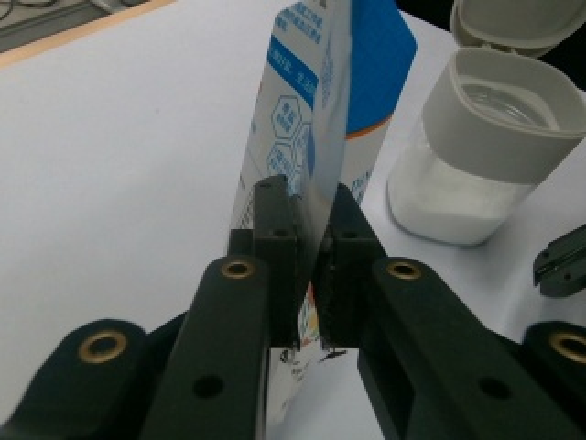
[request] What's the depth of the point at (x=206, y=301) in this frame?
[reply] 0.067 metres
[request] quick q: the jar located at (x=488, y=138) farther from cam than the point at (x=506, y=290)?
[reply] no
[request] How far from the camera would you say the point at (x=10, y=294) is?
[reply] 0.209 metres
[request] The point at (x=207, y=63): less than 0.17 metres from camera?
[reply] no
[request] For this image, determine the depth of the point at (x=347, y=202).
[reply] 0.104 metres
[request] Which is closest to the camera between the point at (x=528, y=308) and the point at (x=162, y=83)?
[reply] the point at (x=528, y=308)
